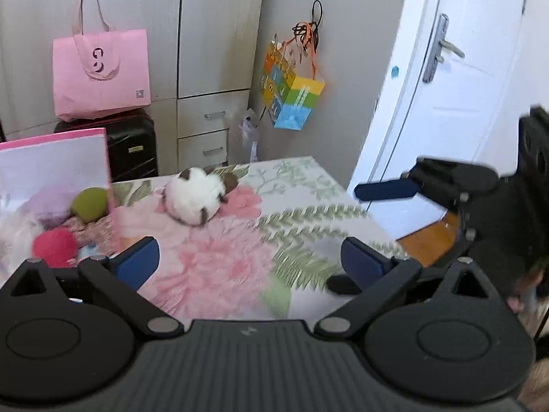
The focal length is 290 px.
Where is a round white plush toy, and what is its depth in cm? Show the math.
Position in the image: (194, 195)
Edge pixels: (176, 219), (210, 173)
Span in the image = √((210 - 176)² + (219 - 173)²) = 57 px
True span ≈ 7.7 cm
Distance from the camera = focal length · true span / span in the image = 290 · 7.7 / 57 = 39.2 cm
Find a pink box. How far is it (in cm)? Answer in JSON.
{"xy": [6, 172], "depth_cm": 32.7}
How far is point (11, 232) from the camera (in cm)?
27.5
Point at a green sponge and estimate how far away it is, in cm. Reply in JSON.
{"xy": [89, 204], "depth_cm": 32.1}
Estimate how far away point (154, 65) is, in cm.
97.8
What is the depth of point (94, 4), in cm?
73.4
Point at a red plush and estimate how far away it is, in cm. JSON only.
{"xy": [57, 245], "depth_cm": 26.2}
